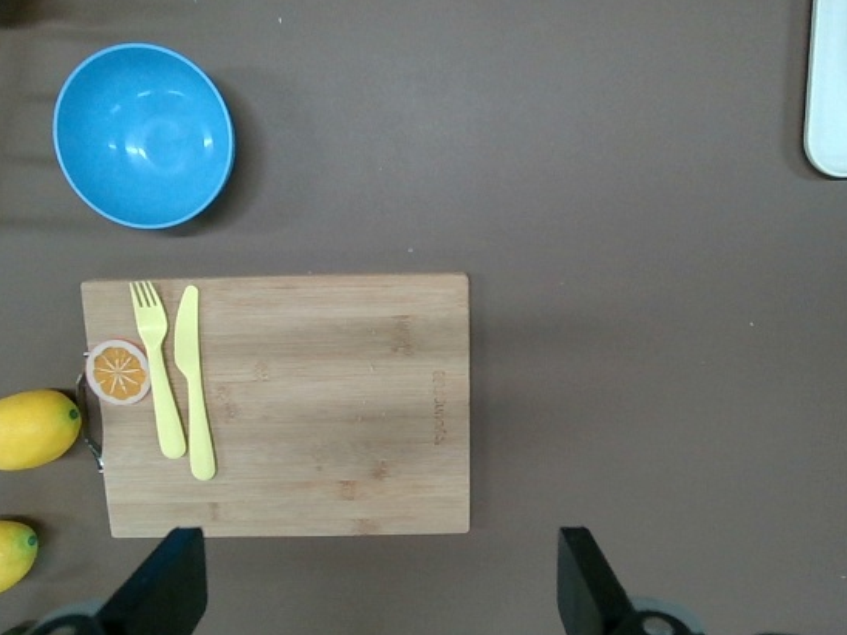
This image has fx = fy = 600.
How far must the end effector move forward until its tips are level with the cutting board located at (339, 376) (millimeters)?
355 millimeters
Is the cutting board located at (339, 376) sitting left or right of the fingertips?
left
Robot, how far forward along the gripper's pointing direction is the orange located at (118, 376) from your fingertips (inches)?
13.8 inches
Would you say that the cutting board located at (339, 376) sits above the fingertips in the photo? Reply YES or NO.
YES
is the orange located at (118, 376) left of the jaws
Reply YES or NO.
YES
